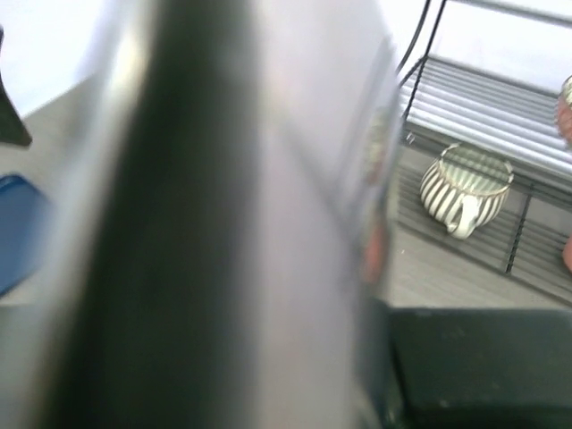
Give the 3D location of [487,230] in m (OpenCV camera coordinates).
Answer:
(0.267, 0.021, 0.464)

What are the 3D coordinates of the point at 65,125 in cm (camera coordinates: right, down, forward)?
(-38.1, -15.2, 59.6)

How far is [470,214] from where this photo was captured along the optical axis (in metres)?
0.39

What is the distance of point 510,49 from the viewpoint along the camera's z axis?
0.50 m

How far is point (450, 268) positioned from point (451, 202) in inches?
3.33

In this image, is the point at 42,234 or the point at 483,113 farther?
the point at 483,113

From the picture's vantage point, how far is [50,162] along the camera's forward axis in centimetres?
54.3

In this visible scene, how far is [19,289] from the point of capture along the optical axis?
0.42 meters

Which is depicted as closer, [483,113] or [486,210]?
[486,210]

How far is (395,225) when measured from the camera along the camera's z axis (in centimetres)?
47.3

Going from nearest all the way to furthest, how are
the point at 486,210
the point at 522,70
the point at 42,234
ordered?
1. the point at 486,210
2. the point at 42,234
3. the point at 522,70

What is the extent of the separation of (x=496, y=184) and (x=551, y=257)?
133 mm

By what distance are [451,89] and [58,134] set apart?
660mm

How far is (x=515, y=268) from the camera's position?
0.43 metres

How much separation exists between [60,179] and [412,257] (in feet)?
1.70

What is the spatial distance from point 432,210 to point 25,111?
70.0 centimetres

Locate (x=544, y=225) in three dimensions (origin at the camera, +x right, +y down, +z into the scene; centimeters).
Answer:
(34.9, 1.6, 47.0)

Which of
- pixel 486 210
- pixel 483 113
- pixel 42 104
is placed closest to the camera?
pixel 486 210

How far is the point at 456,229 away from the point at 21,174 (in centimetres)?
62.0

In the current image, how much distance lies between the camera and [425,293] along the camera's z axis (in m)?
0.41

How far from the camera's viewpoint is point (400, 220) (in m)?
0.48

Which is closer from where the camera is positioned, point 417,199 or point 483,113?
point 417,199

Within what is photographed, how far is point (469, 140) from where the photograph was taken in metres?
0.57
